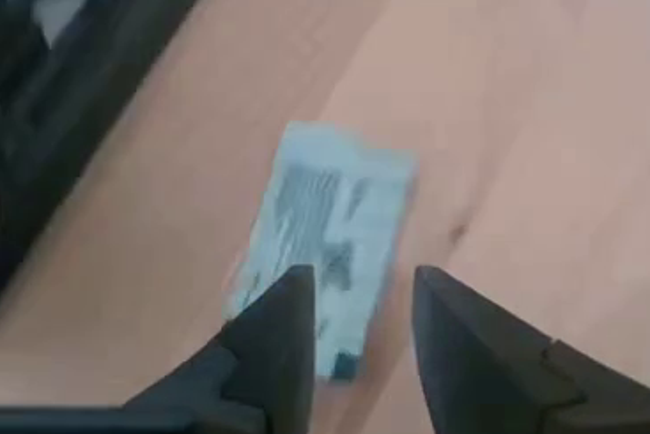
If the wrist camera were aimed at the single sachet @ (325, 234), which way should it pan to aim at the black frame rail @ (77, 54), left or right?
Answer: left
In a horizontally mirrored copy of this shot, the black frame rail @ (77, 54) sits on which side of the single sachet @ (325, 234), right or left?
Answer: right
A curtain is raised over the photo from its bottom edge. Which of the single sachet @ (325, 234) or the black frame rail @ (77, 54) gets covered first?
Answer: the single sachet
